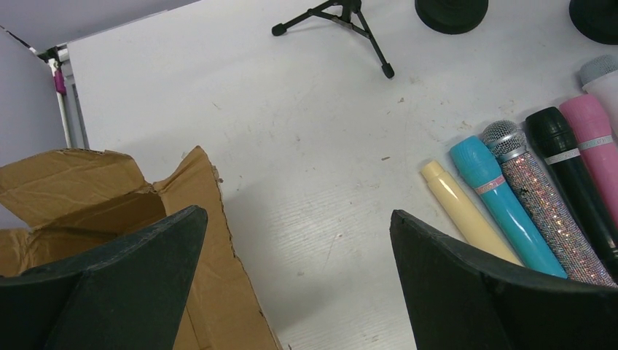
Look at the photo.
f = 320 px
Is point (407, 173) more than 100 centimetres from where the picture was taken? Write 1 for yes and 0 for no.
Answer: 0
